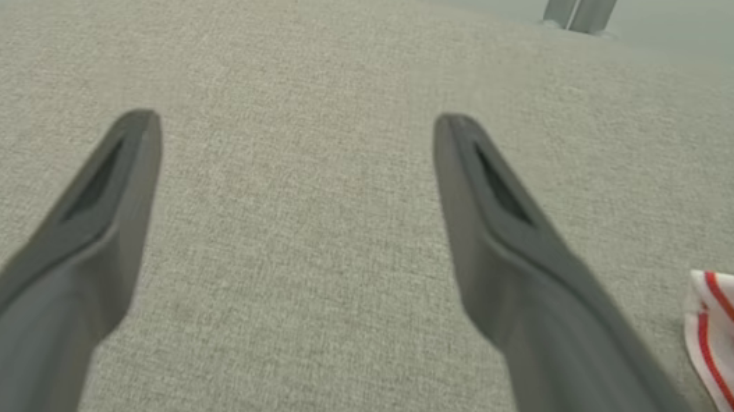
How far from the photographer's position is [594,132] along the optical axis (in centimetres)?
38.6

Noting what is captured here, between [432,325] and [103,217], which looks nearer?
[103,217]

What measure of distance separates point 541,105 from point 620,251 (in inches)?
4.43

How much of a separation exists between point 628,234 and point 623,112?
0.113 m

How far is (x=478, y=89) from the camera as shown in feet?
1.316

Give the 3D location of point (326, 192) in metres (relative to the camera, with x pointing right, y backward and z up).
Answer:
(-0.018, -0.311, 0.006)

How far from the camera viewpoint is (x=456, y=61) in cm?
42.4

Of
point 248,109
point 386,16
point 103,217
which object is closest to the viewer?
point 103,217

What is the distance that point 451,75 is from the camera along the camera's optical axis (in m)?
0.407

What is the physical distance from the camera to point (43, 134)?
0.311m

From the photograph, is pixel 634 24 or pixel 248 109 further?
pixel 634 24

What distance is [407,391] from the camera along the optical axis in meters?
0.250

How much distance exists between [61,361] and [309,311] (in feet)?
0.639

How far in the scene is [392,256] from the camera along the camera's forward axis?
291 millimetres

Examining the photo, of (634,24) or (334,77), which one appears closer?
(334,77)

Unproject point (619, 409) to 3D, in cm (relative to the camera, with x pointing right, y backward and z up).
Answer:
(2.3, -6.9, -1.8)

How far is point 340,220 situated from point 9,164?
15.3 centimetres

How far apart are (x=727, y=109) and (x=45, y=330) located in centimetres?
45.5

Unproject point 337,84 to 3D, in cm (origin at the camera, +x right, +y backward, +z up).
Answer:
(-1.6, -37.9, 6.8)

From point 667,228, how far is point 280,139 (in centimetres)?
18.2

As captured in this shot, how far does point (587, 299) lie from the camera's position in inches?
3.10

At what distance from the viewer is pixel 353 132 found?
1.142 feet

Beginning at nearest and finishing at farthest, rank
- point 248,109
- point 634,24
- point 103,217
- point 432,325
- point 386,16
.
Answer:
point 103,217, point 432,325, point 248,109, point 386,16, point 634,24
